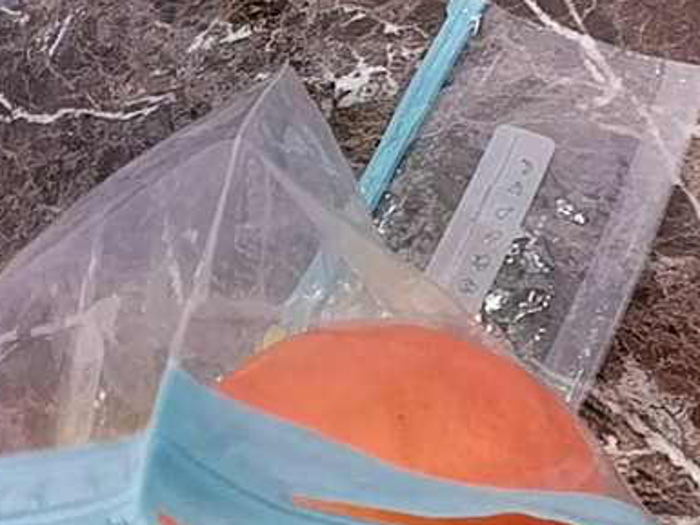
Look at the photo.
Which of pixel [599, 342] and pixel [130, 293] is the camera farther from?
pixel [130, 293]

Please tell me whether pixel [584, 456] or pixel [699, 315] is farther from the camera.
pixel [699, 315]

Say how far pixel [242, 320] is from pixel [599, 342]. Give it in cm. Just the number.
15.2

How far away from the viewer does pixel [395, 8] sit? Give it in cm. Just the number.
30.6

Tell me how far it is between pixel [699, 315] and pixel [130, 293]. Give it in cm. Just the number.
26.6

Is it pixel [191, 95] or pixel [242, 320] that's farther from the camera?
pixel [191, 95]

